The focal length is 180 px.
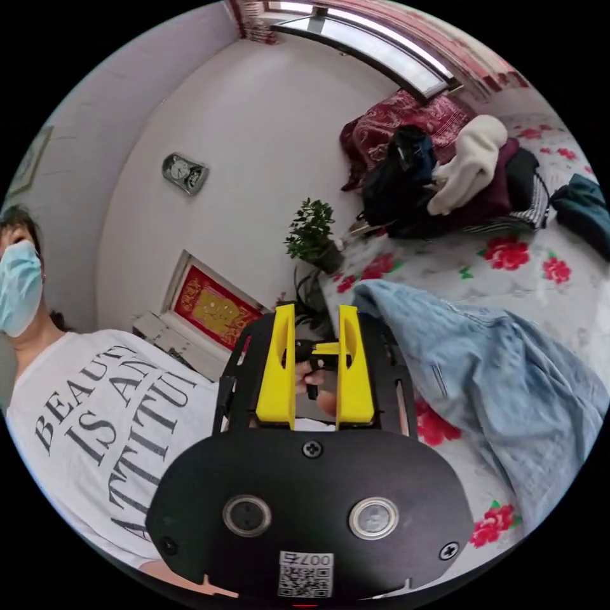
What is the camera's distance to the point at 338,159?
1.009 m

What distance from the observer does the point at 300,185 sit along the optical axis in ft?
3.513

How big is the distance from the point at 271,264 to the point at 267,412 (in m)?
1.286

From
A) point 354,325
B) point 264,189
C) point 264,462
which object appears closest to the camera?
point 264,462

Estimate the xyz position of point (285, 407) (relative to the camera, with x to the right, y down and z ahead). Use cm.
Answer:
(-0.8, 3.6, 6.2)

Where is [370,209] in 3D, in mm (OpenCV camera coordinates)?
(246, -389, 587)

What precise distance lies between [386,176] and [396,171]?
0.048 m

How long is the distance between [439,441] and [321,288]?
97.1cm

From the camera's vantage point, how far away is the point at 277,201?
3.596 feet

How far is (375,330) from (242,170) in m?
1.392

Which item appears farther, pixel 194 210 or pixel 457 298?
pixel 194 210

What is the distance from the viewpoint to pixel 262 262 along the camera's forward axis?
4.107ft

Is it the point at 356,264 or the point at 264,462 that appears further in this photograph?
the point at 356,264

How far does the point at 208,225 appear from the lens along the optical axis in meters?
1.073

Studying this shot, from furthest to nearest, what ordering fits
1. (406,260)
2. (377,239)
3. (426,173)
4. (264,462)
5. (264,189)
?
1. (264,189)
2. (377,239)
3. (406,260)
4. (426,173)
5. (264,462)

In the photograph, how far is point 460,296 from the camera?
326 mm

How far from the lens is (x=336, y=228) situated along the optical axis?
1232 millimetres

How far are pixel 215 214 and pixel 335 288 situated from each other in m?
0.977

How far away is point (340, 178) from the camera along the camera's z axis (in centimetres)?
107.6

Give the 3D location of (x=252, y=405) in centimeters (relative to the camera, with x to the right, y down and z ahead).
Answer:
(-2.1, 3.6, 6.2)

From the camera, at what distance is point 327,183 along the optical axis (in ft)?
3.564

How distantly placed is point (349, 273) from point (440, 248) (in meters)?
0.482

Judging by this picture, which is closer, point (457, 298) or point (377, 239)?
point (457, 298)
